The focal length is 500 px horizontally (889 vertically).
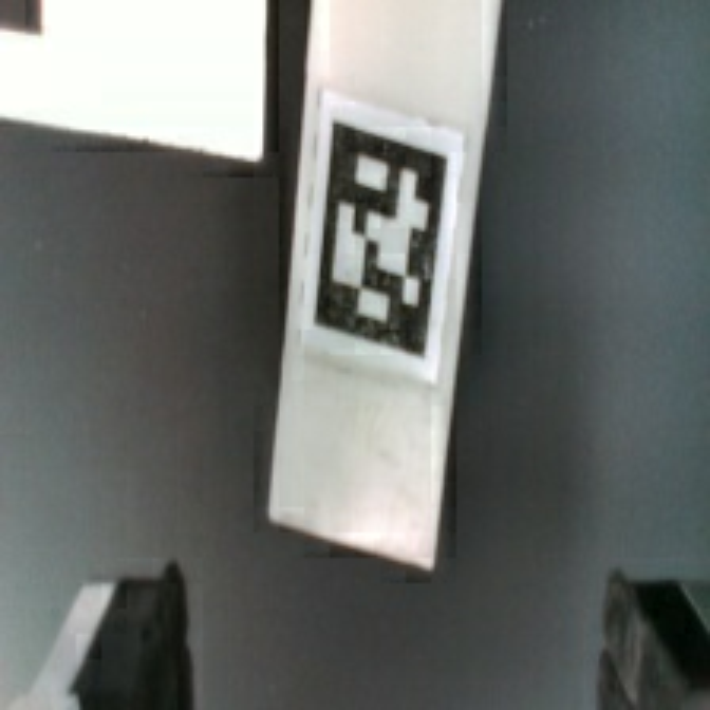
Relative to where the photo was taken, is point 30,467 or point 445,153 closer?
point 445,153

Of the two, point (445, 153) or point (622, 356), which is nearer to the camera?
point (445, 153)

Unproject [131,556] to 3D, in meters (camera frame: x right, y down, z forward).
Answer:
(-0.056, 0.028, 0.123)

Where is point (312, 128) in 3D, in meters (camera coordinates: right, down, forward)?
(-0.008, -0.021, 0.083)

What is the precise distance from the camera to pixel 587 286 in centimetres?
11.6

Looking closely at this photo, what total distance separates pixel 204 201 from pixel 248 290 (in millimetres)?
15

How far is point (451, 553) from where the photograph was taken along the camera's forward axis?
122 millimetres

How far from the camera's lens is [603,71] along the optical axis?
0.112m

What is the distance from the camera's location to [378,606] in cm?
12.4

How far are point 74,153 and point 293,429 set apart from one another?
2.66 inches

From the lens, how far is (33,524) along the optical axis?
122 mm

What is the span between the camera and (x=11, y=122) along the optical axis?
11.3 centimetres

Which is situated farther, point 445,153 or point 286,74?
point 286,74

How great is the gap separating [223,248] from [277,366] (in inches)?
0.77

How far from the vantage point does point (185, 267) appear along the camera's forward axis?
11.6cm

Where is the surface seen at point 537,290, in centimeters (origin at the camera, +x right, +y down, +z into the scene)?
(4.1, -0.8, 11.6)

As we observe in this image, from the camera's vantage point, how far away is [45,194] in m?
0.115

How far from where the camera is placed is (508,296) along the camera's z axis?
0.382ft

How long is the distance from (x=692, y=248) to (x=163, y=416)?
0.125m

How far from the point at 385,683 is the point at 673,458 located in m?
0.076

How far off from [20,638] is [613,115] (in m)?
0.158
